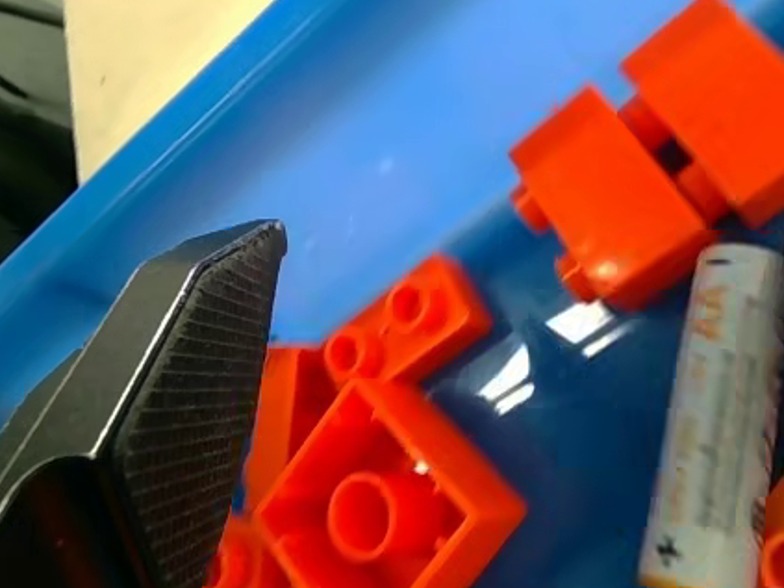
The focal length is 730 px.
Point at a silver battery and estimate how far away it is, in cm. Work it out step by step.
Location: (705, 533)
Opposite edges: (668, 420), (773, 436)
Apparent size = √((773 - 668)² + (436 - 420)²) = 106 px
Physical size ≈ 1.4 cm
Distance = focal length × physical size / apparent size = 730 × 1.4 / 106 = 9.6 cm
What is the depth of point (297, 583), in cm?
11.4
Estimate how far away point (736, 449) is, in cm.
9.9
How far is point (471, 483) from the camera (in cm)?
11.5
